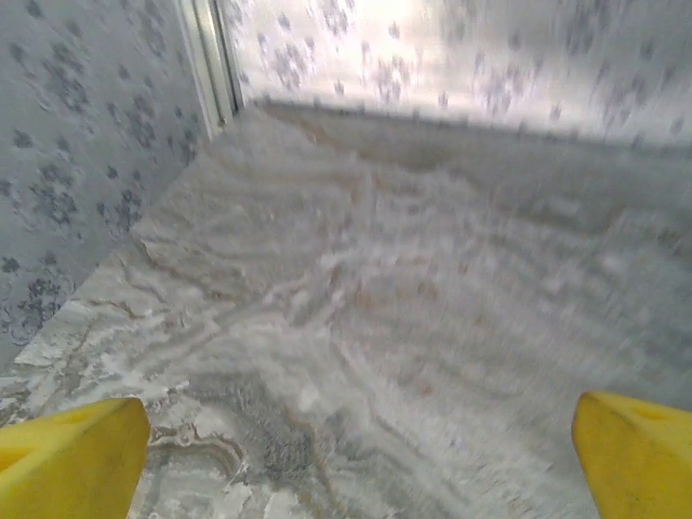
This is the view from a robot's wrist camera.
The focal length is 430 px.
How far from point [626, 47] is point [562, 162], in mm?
~112 mm
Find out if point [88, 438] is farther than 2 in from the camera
yes
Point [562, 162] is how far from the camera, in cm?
~40 cm
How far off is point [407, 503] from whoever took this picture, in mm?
~200 mm
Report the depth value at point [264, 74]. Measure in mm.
~481 mm
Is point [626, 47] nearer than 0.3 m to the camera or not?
no
